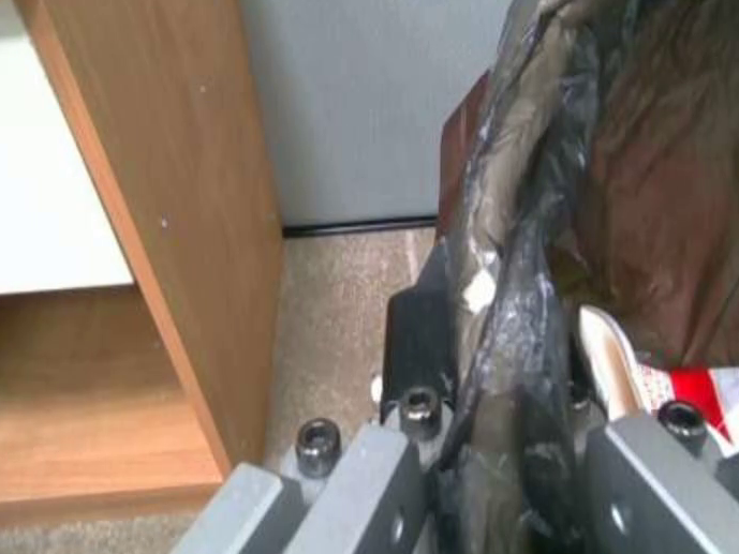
1. How much distance lies between point (x=329, y=176) and point (x=136, y=410), point to point, in mm? Leave out the unit.
315
2. How much distance lies between point (x=67, y=90) and point (x=285, y=180), point to point, in mm? Leave out the unit.
446
3. How much distance lies between point (x=315, y=401) and point (x=412, y=186), point to point, in mm? Leave out the unit.
261
4. Compare point (x=138, y=175) with point (x=412, y=186): which one is closer to the camera?
point (x=138, y=175)
5. how far away is point (x=285, y=180) from the camera in this shot
(in mm) Leave out the unit.
727
6. Please tell me the depth of point (x=136, y=410) as seen from the camera. (in mm) Leave out the unit.
583
